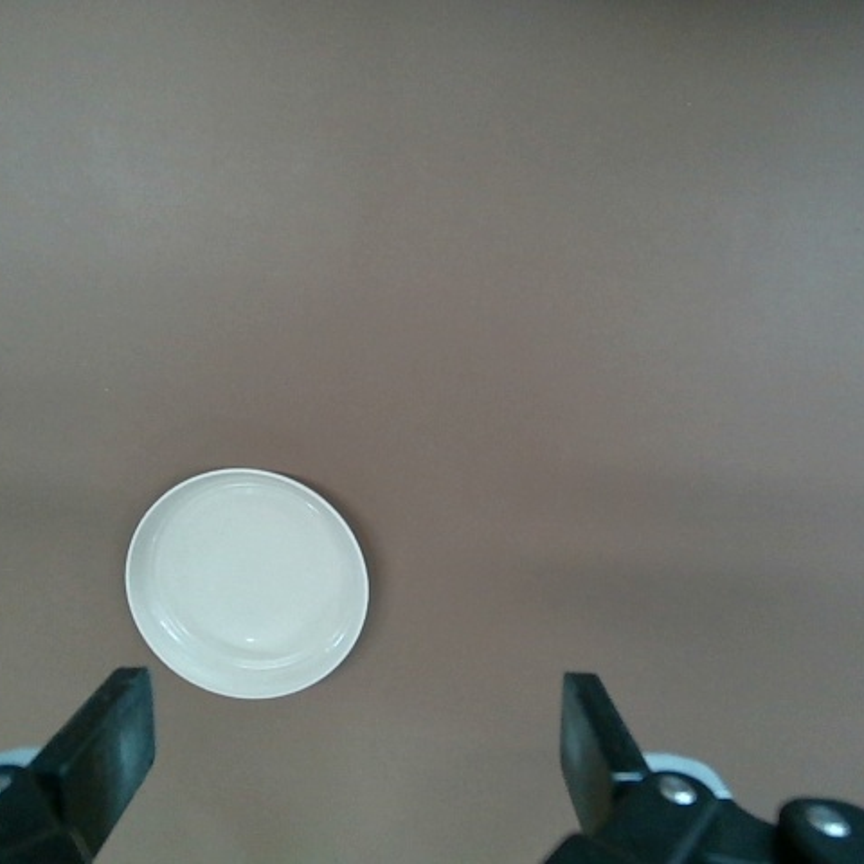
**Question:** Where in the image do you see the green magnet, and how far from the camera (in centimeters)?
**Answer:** No green magnet in this image

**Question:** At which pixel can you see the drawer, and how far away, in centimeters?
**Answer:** Not in the image

**Question:** Before I do anything, I need to know how wide the beige plate at column 245, row 582 is. Give it in centimeters. Digits only.
**Answer:** 19.9

